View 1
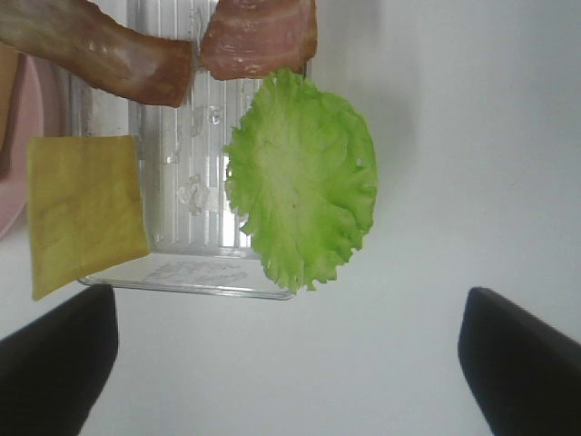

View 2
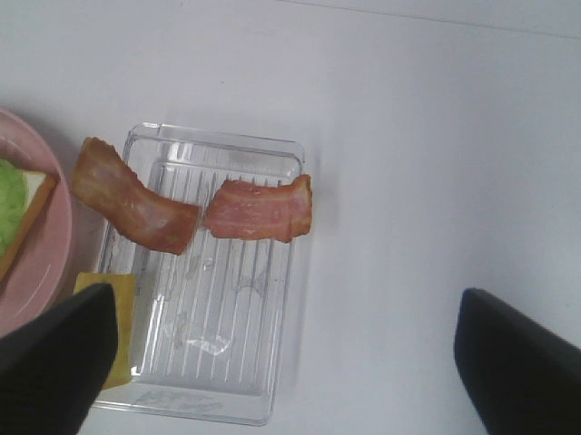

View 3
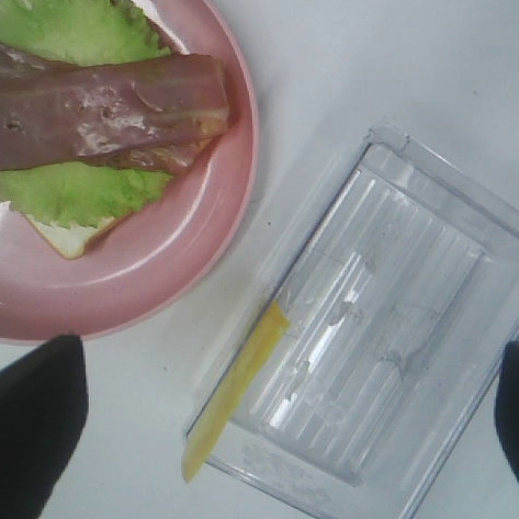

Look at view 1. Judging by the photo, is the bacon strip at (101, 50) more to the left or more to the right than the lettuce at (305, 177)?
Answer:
Left
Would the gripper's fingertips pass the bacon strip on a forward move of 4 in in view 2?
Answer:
Nope
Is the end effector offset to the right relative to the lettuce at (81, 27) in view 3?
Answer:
Yep
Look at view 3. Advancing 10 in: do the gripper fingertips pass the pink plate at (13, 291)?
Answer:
Yep
